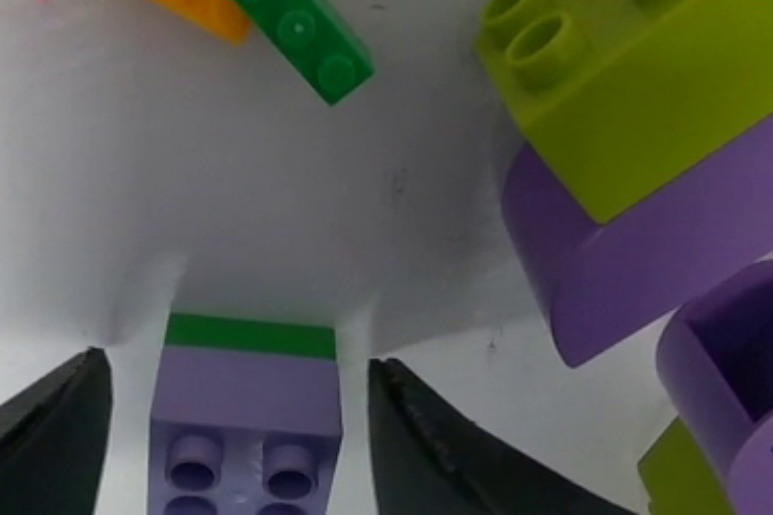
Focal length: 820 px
the lime brick located at (649, 40) L/R: Right.
the purple brick located at (246, 447) distance from lens: 13.3 cm.
the purple brick located at (246, 447) lateral offset: Right by 0.3 cm.
